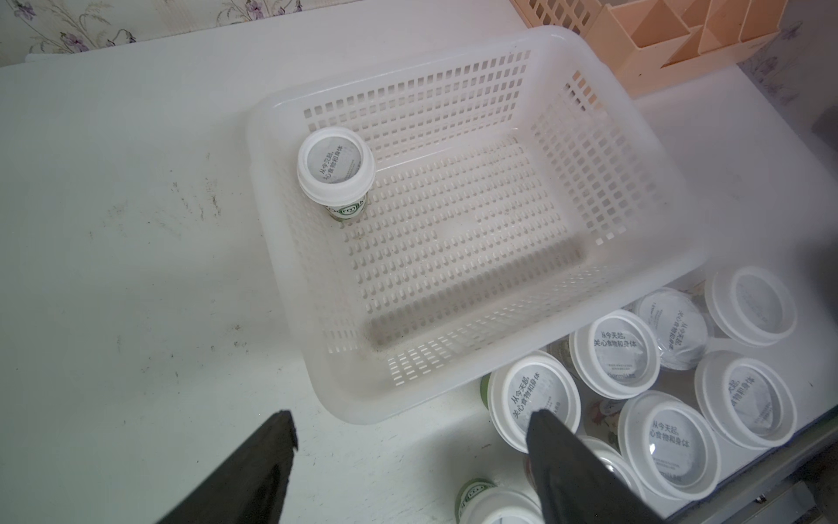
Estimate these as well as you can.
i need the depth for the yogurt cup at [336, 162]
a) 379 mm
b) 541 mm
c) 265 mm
c
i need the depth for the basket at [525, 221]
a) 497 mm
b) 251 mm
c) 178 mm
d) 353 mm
d
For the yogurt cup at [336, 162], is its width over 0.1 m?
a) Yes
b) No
b
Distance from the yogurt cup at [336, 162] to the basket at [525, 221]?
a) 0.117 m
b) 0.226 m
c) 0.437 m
b
